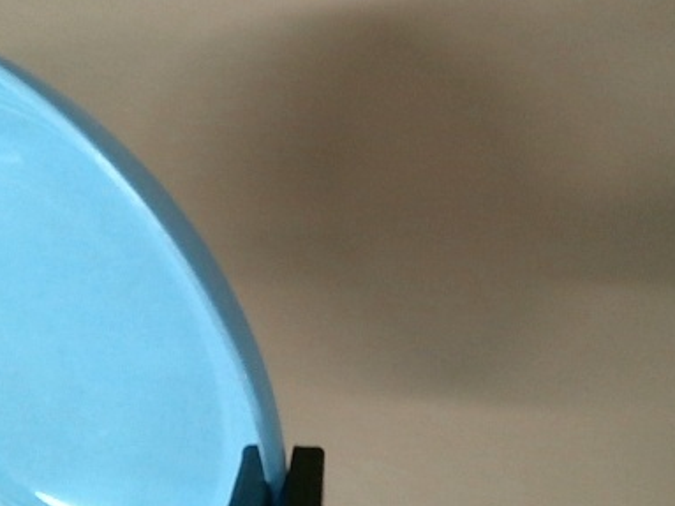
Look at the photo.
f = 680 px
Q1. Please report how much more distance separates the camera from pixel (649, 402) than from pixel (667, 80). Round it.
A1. 3 inches

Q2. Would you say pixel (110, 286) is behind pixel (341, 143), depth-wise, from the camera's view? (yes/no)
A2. no

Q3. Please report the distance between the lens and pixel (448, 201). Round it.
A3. 13 inches

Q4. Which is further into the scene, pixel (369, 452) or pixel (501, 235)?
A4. pixel (369, 452)

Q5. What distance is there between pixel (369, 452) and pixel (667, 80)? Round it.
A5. 11 inches

